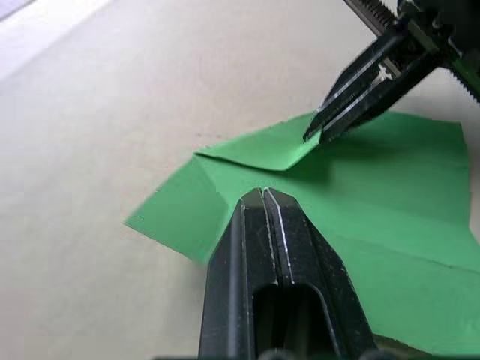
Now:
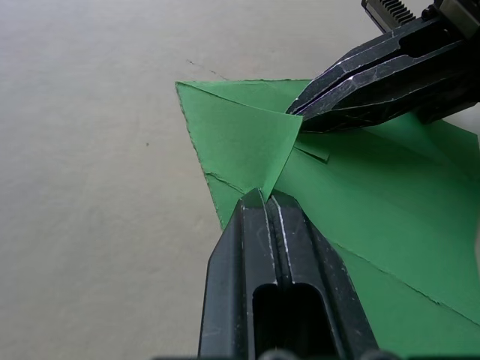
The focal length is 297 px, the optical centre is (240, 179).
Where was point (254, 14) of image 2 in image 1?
[236, 69]
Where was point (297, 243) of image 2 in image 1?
on the gripper
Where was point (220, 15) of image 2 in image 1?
[209, 81]
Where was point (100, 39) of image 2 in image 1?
[124, 139]
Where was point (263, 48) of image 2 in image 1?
[253, 99]
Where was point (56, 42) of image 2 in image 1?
[94, 155]
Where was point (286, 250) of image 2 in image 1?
on the gripper
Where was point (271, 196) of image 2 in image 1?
on the gripper
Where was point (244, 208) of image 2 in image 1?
on the gripper
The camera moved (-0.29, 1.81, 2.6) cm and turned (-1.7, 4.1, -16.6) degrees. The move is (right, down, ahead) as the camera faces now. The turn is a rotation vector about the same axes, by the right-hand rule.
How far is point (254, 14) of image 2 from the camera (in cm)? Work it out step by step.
In image 1: (236, 69)
Lens distortion: small
Corrected for the turn = (236, 69) rotated by (1.7, -4.1, 16.6) degrees = (248, 59)
Parallax in y = 59 - 14 = 45 px
Pixels from centre = 59 - 179 = -120 px
Depth = (focal length * move down - pixels from centre * move ahead) / parallax = (297 * 1.81 - (-120) * 2.6) / 45 = (537.57 - (-312)) / 45 = 849.57 / 45 = 18.9 cm
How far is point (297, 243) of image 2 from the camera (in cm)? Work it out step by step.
In image 1: it moves with the camera, so can't triangulate
Depth by eye ~ 6.6 cm
